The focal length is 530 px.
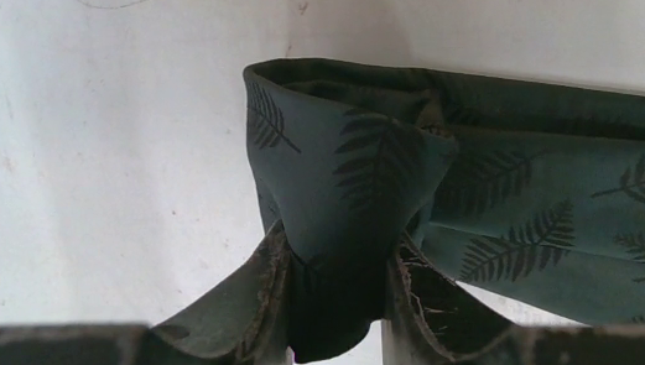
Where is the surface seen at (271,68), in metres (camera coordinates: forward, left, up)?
(0.155, 0.015, 0.033)

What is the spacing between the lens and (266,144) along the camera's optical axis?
127mm

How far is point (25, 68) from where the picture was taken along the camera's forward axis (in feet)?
0.827

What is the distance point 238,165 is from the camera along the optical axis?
20.7 cm

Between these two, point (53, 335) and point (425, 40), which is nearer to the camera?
point (53, 335)

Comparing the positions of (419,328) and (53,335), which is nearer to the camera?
(53,335)

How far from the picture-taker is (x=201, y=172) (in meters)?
0.218

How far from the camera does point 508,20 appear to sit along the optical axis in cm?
14.7

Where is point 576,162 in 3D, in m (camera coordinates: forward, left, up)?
(0.142, -0.070, 0.005)

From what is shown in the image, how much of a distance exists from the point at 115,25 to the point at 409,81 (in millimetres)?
128

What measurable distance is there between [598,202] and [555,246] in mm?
17

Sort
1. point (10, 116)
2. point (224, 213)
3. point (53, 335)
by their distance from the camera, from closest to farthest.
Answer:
point (53, 335), point (224, 213), point (10, 116)

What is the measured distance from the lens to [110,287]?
0.877 feet

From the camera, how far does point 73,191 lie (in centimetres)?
26.0

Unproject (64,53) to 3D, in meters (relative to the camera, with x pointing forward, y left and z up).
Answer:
(0.237, 0.112, 0.056)

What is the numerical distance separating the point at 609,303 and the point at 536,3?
87 mm

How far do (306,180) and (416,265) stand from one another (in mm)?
30

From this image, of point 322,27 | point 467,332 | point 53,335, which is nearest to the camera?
point 53,335

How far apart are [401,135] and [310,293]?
0.132 feet

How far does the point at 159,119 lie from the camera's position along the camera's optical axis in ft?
0.725

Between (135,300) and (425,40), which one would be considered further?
(135,300)

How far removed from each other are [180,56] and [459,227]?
4.86 inches

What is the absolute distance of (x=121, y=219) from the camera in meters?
0.249
